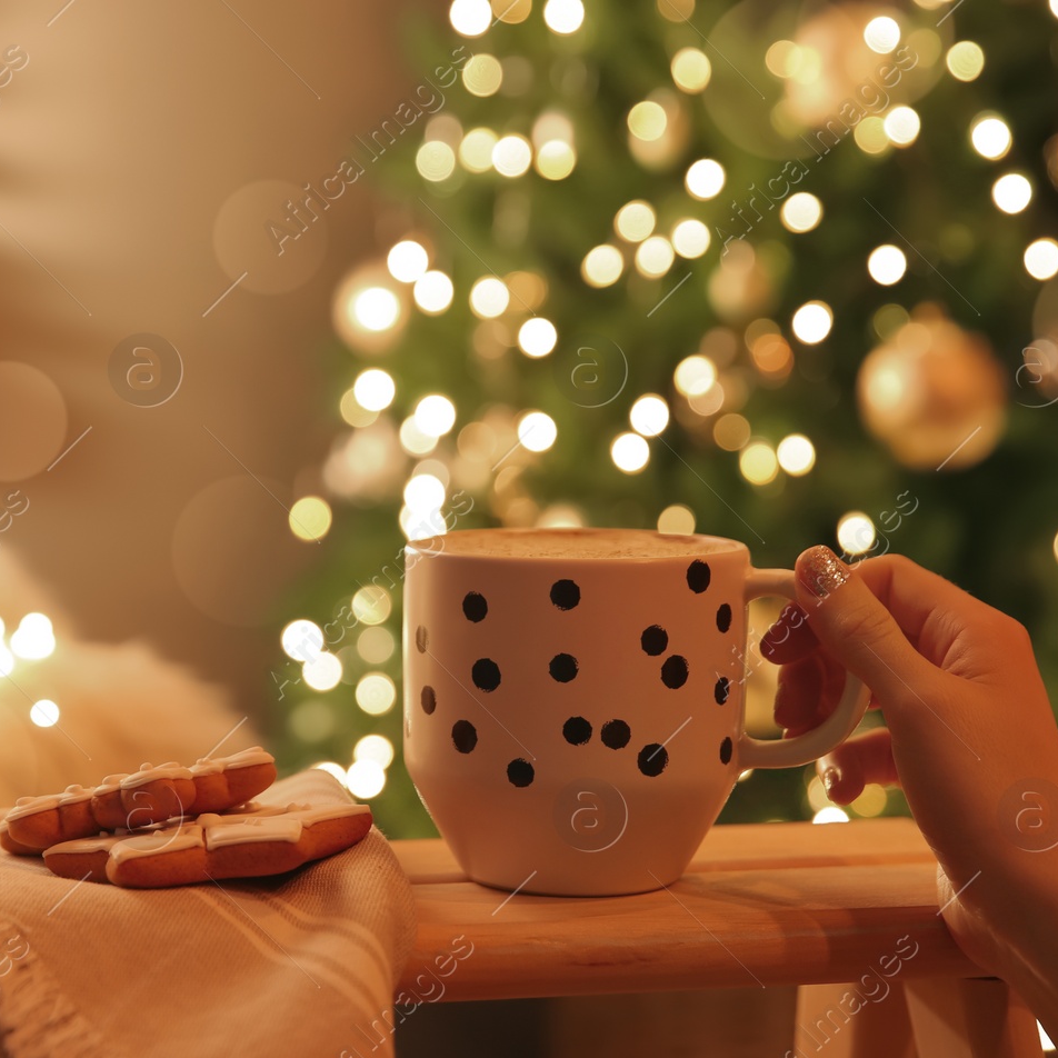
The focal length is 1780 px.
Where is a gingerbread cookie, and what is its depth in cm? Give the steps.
Position in the image: (222, 844)
Endpoints: (52, 868), (372, 815)
Apparent size = √((372 - 52)² + (868 - 815)²) = 324 px
Actual size ≈ 8.2 cm
Depth = focal length × actual size / apparent size = 1780 × 8.2 / 324 = 45.0 cm
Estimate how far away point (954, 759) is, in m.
0.458
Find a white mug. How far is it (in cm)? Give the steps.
Position in the image: (584, 701)
Endpoints: (406, 701), (865, 697)
Apparent size = √((865 - 406)² + (701 - 697)²) = 459 px
Actual size ≈ 12.1 cm
Depth = focal length × actual size / apparent size = 1780 × 12.1 / 459 = 46.9 cm
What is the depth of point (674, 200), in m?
0.883
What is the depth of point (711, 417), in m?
0.901
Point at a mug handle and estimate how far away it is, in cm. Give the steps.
Position in the image: (820, 731)
Endpoints: (777, 569), (808, 761)
Apparent size = √((808 - 777)² + (761 - 569)²) = 194 px
Actual size ≈ 5.4 cm
Depth = focal length × actual size / apparent size = 1780 × 5.4 / 194 = 49.5 cm
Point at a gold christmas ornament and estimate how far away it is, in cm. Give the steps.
Position in the image: (934, 395)
Endpoints: (895, 331), (977, 462)
Apparent size = √((977 - 895)² + (462 - 331)²) = 155 px
Actual size ≈ 7.1 cm
Depth = focal length × actual size / apparent size = 1780 × 7.1 / 155 = 81.5 cm
